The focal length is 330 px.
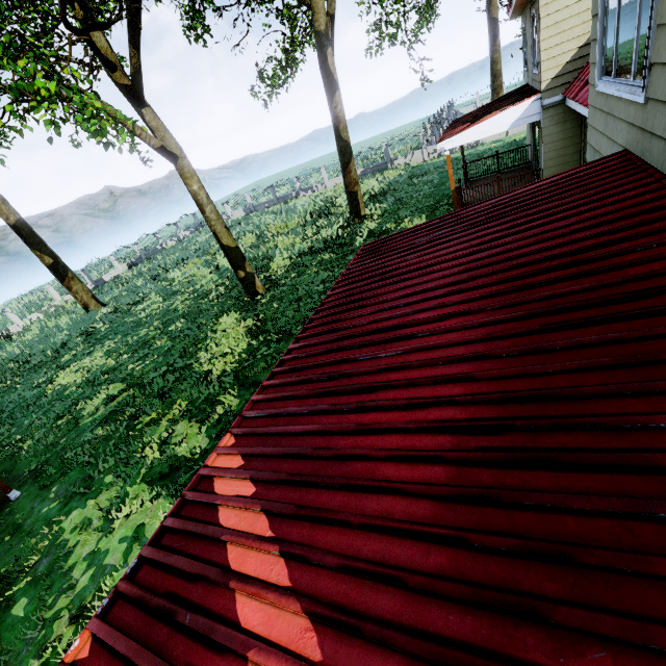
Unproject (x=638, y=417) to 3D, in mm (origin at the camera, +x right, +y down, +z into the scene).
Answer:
(1199, 333, 1308)

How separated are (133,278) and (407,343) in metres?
31.0

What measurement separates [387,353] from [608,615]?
172cm

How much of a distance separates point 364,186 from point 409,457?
1064 inches

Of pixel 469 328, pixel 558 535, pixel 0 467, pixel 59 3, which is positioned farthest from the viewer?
pixel 0 467

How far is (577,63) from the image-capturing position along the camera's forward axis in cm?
952

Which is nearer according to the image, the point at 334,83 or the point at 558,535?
the point at 558,535

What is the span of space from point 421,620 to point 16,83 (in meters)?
9.04

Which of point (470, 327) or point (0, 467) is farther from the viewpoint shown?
point (0, 467)

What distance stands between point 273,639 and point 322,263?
48.4 feet

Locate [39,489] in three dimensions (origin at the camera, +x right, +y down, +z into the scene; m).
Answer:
(-7.43, 3.96, 8.41)

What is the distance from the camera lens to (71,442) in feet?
31.1

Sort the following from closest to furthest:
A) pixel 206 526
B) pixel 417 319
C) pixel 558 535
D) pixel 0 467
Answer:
pixel 558 535 → pixel 206 526 → pixel 417 319 → pixel 0 467

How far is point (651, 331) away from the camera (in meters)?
1.59

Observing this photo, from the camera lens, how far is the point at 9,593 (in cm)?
607

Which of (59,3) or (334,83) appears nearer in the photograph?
(59,3)

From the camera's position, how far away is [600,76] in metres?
4.25

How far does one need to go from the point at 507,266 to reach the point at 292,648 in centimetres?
273

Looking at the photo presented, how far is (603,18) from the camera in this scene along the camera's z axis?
3969 millimetres

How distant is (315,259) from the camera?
16.2 meters

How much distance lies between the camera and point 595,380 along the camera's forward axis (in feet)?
5.05

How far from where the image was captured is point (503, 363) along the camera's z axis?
1.89 metres

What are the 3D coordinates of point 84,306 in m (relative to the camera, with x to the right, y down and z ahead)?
(-16.99, -1.82, 22.80)
